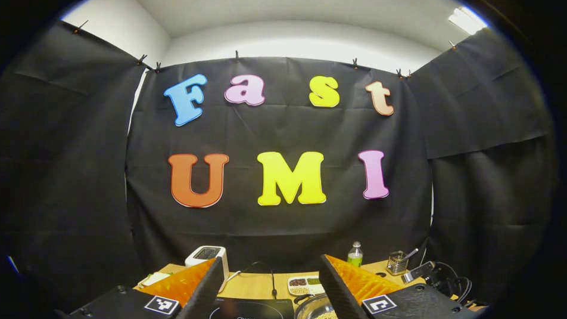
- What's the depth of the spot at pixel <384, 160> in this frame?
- 907 mm
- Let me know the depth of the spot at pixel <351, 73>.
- 1101 mm
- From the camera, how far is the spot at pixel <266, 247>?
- 798 mm
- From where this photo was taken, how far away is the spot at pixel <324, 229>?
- 832 mm
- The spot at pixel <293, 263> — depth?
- 788 mm
